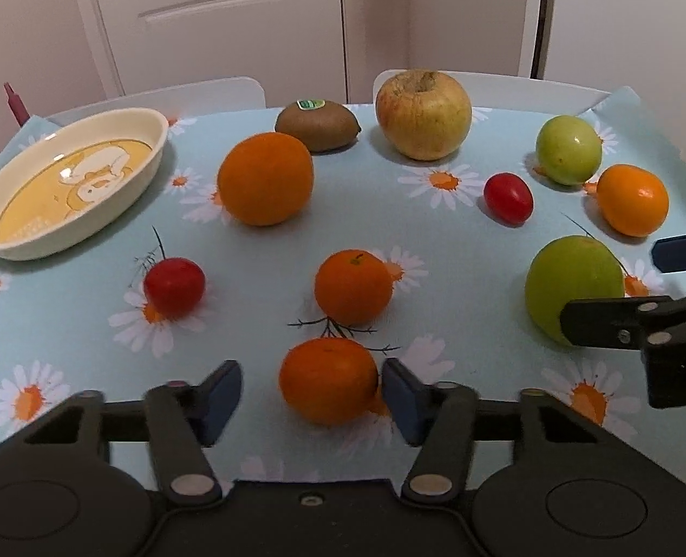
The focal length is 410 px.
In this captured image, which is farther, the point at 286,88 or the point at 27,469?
the point at 286,88

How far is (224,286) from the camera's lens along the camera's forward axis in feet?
0.712

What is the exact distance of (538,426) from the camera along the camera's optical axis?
78 mm

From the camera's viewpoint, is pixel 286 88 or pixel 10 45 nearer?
pixel 10 45

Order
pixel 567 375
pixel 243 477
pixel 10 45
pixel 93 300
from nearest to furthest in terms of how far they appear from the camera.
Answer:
pixel 243 477, pixel 567 375, pixel 93 300, pixel 10 45

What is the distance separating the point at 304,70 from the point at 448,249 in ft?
3.633

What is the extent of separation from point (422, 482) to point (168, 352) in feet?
0.529

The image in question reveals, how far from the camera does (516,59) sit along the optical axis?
396mm

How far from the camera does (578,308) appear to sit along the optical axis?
0.141 meters

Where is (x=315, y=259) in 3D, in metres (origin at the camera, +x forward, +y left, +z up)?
(0.230, 0.015, 0.011)

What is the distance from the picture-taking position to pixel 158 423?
0.079 m

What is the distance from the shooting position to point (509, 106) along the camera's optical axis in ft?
1.166

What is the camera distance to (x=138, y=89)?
1124mm

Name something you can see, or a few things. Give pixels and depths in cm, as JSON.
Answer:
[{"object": "bench", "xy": [63, 335], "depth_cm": 19.3}]

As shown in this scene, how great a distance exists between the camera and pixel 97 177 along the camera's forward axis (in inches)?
11.69

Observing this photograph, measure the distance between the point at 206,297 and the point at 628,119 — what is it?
1.344 ft

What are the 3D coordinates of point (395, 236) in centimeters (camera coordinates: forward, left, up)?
(24.1, -3.2, 2.5)

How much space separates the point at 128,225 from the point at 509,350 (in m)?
0.256
